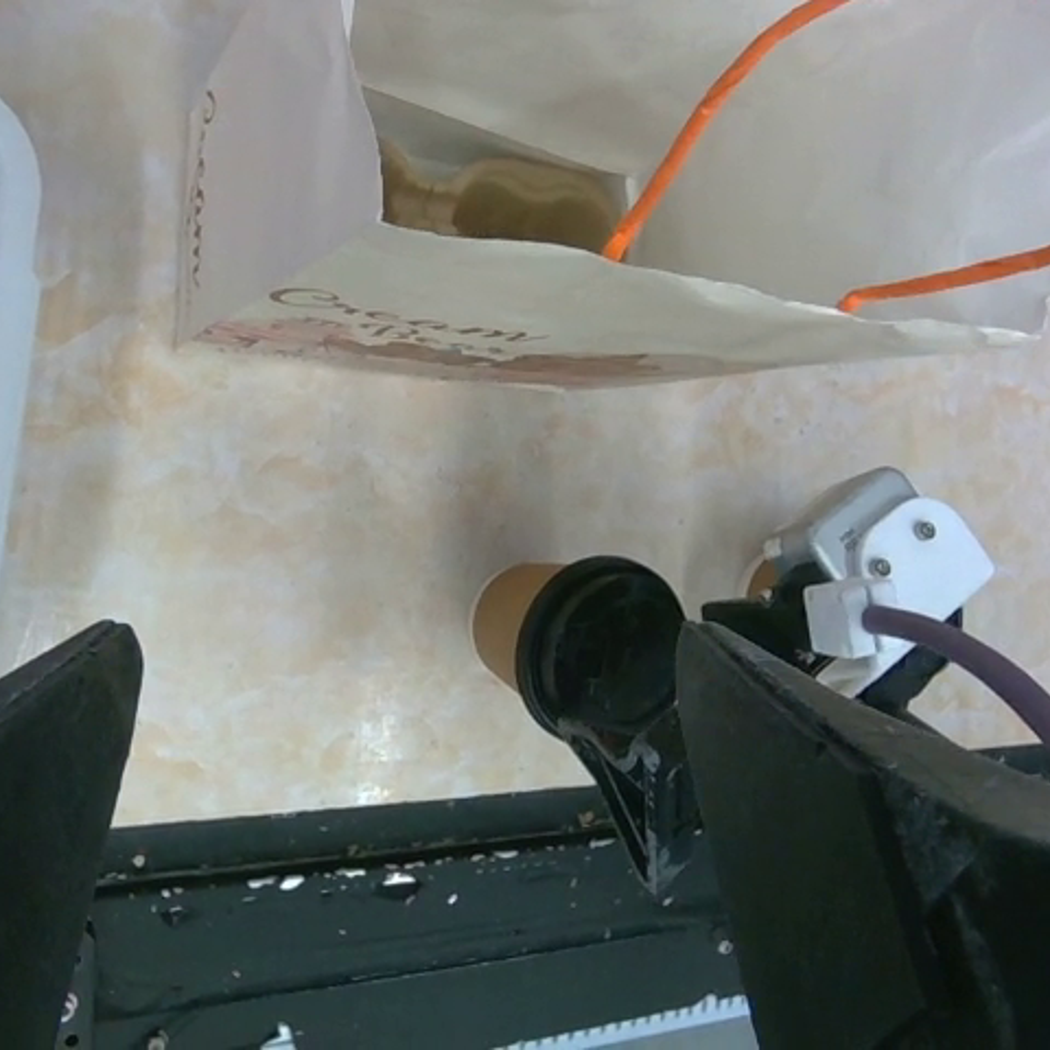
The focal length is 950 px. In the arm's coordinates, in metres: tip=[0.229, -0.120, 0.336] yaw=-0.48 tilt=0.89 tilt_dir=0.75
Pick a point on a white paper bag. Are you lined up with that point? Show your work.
White paper bag: at (876, 173)
Where the gripper would land if it went straight down: (144, 536)
Offset right in the picture ≈ 0.219 m
Offset up in the picture ≈ 0.132 m
Picture right, in the arm's axes = (cos(yaw), sin(yaw)) = (cos(-0.48), sin(-0.48)) = (0.887, -0.462)
Picture up, in the arm's axes = (-sin(yaw), cos(yaw)) = (0.462, 0.887)
Move = offset right × picture right + offset up × picture up = 0.219 × (0.887, -0.462) + 0.132 × (0.462, 0.887) = (0.255, 0.016) m
Target = tip + move = (0.229, -0.120) + (0.255, 0.016) = (0.484, -0.104) m
Distance to move = √(0.255² + 0.016²) = 0.256 m
Lined up (within 0.02 m)? 0.256 ≥ 0.02, so no
